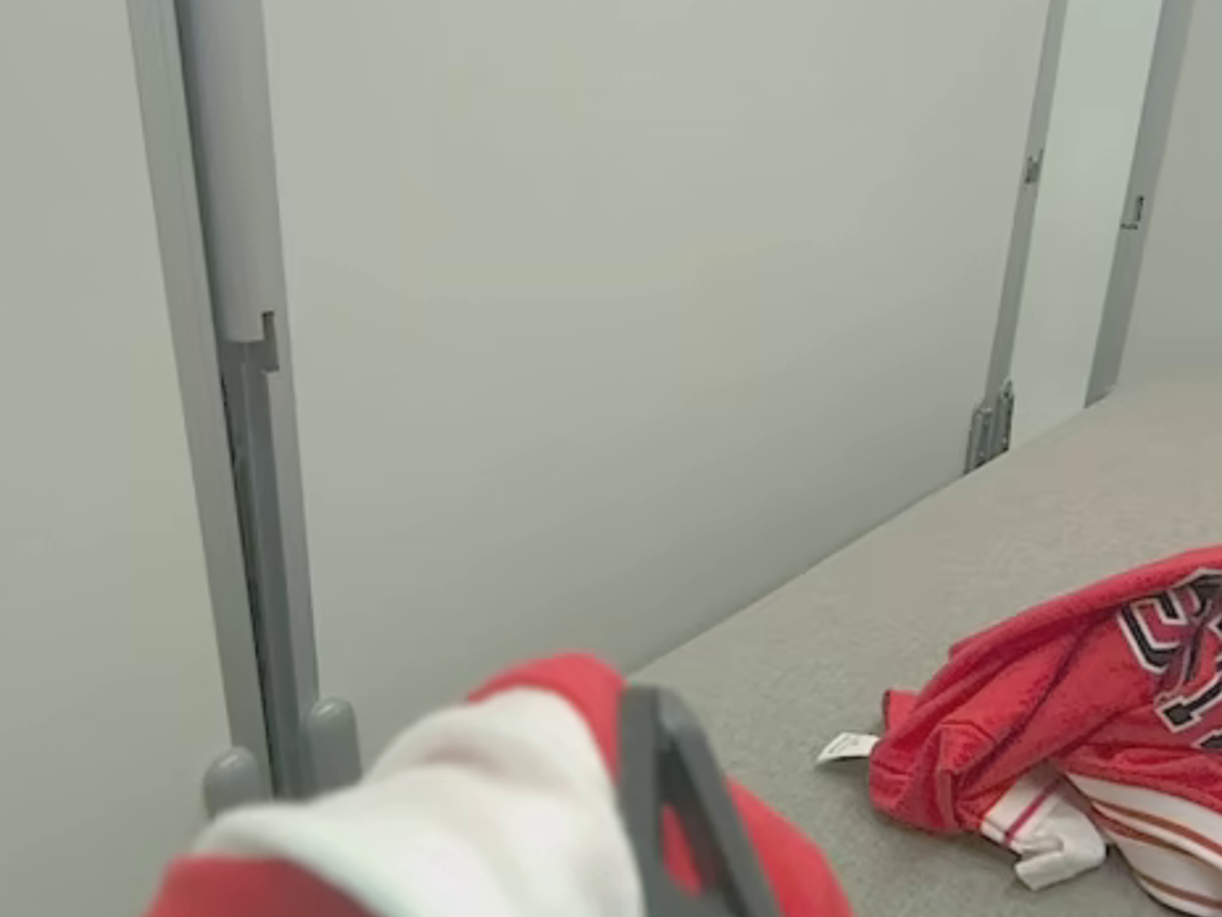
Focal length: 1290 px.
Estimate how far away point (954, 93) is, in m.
1.29
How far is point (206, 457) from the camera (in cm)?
71.7
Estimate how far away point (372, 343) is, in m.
0.79
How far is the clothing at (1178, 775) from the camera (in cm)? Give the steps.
True size ≈ 13.2 cm
Opposite edges: (1174, 908), (1187, 553)
Apparent size = √((1187 − 1174)² + (908 − 553)²) = 355 px
Distance from the camera = focal length × true size ÷ apparent size = 1290 × 13.2 ÷ 355 = 48.0 cm
